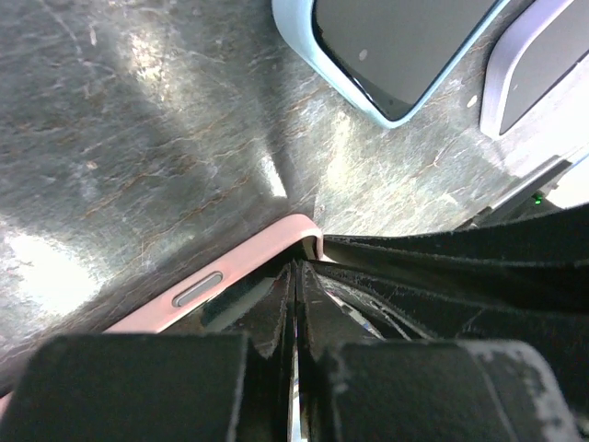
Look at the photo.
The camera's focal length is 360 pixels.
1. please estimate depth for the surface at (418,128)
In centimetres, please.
around 16.3cm
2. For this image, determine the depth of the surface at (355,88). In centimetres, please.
around 10.1cm
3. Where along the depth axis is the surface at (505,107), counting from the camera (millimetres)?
around 179mm
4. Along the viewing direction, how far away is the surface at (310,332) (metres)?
around 0.076m
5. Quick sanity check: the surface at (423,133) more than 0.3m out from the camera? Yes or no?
no
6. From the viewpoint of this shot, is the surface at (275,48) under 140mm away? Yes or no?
yes
